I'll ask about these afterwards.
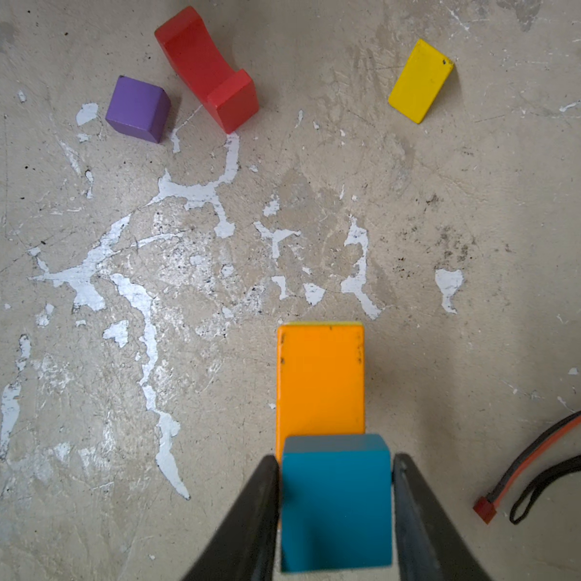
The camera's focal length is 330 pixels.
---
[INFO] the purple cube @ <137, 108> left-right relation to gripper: Left
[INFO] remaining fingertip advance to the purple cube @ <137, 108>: 7.0in
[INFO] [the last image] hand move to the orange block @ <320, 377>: Left 0.1in; up 0.7in; forward 0.8in
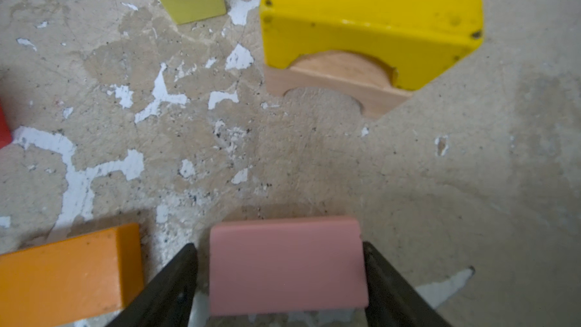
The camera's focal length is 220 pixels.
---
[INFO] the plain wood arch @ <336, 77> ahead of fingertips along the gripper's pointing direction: 0.9in
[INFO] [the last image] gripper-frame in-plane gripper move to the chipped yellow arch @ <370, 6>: Right 1.0in; up 3.5in
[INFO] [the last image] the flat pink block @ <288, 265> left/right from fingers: Right 0.2in
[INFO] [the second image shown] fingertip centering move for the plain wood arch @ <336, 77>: Right 1.0in; up 2.6in
